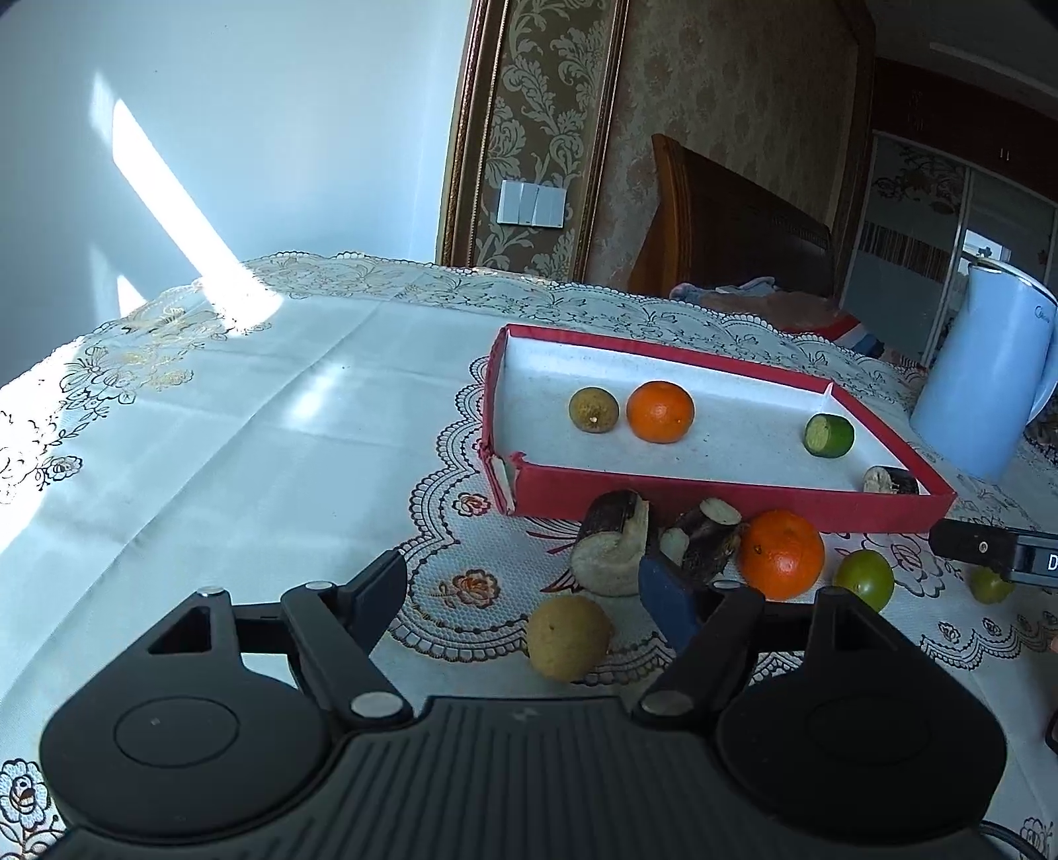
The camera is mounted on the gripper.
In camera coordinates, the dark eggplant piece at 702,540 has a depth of 18.4 cm.
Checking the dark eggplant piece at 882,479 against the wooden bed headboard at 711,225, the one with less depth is the dark eggplant piece.
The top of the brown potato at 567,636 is 2.2 cm above the table.
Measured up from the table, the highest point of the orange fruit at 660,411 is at 3.5 cm.
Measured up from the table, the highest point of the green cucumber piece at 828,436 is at 3.4 cm.
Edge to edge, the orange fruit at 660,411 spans 4.4 cm.
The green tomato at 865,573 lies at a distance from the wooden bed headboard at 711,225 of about 136.8 cm.
